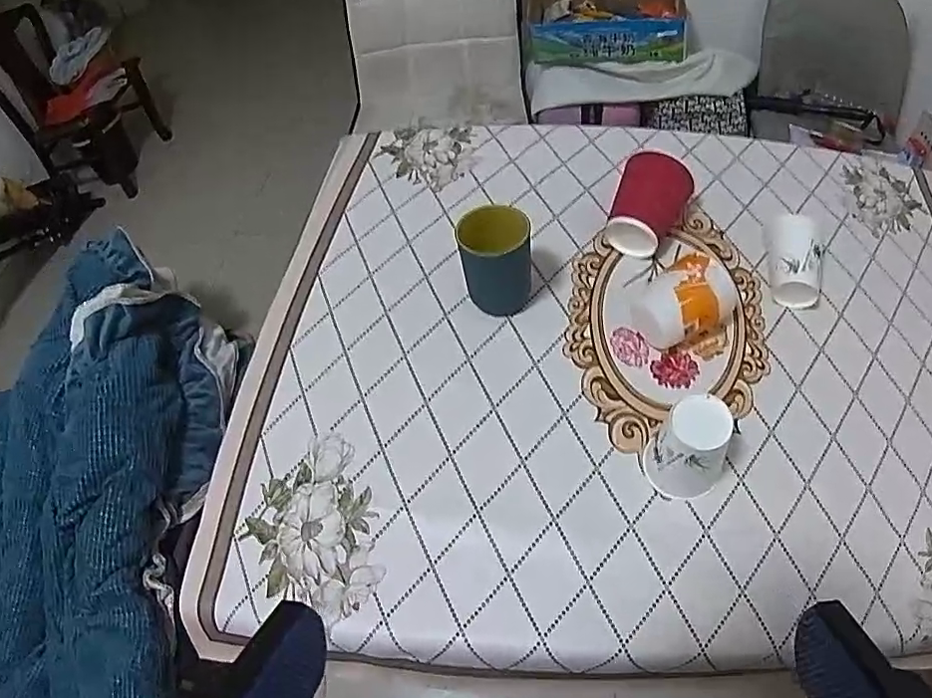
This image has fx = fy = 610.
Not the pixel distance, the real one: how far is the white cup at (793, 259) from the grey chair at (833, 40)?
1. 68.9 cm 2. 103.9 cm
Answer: 2. 103.9 cm
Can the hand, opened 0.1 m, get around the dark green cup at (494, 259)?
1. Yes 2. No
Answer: 1. Yes
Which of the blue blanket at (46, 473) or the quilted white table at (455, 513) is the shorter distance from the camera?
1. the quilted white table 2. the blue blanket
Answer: 1. the quilted white table
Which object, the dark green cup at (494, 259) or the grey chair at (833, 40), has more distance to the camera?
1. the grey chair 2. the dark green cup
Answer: 1. the grey chair
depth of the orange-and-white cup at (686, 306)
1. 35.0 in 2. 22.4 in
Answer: 2. 22.4 in
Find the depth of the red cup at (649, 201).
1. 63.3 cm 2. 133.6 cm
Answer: 1. 63.3 cm
